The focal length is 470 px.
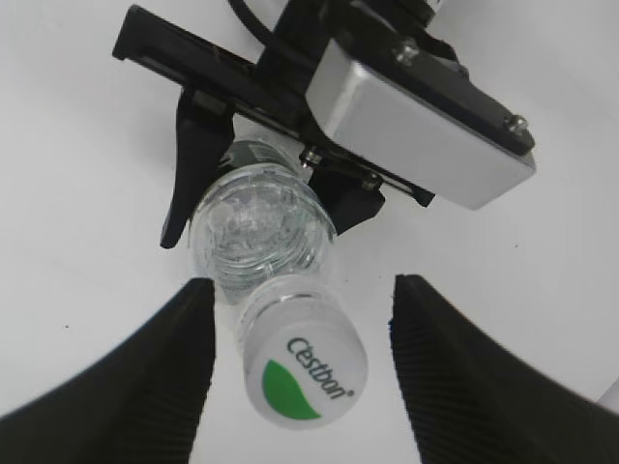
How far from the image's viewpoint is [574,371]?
0.443 m

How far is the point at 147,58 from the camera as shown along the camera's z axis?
201 millimetres

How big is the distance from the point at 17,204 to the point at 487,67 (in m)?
0.305

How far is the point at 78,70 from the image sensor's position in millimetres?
259

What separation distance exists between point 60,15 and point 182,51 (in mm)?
100

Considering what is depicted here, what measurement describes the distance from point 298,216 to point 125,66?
15.1cm

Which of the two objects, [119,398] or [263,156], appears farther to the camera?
[263,156]

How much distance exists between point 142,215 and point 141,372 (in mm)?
229

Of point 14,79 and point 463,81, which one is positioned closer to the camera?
point 463,81

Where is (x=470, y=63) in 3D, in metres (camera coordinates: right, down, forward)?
(0.106, -0.101, 0.319)

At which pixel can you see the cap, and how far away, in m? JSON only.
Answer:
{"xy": [301, 362], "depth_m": 0.125}

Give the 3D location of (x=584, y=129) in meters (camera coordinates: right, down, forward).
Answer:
(0.207, -0.065, 0.363)

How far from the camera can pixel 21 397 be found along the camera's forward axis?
30.6cm

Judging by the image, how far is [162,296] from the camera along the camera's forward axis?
1.022 feet

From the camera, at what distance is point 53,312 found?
0.295 meters

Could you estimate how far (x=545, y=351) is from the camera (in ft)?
1.392

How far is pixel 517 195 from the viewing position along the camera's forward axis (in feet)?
1.194

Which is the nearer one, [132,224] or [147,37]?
[147,37]
